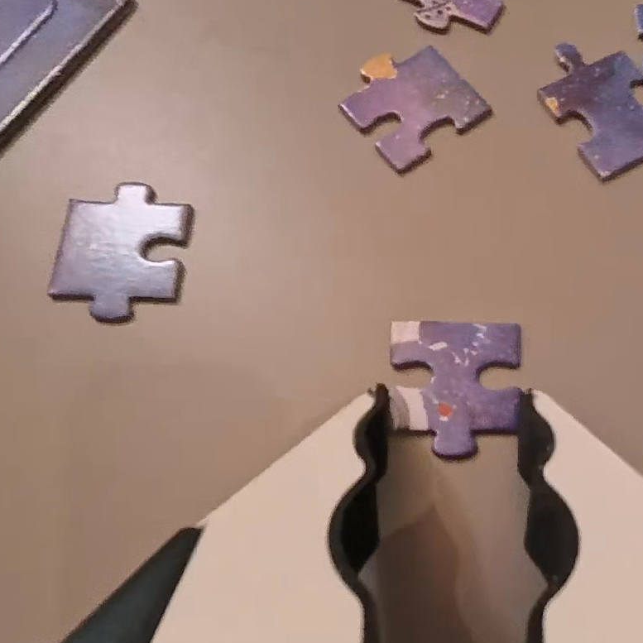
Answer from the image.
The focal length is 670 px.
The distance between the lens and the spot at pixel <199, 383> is 16.9 cm.
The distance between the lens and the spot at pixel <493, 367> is 15.5 cm.
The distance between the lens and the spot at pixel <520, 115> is 18.5 cm.
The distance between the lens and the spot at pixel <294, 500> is 9.9 cm.
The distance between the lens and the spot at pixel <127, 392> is 17.2 cm.
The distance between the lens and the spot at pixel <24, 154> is 21.1 cm.
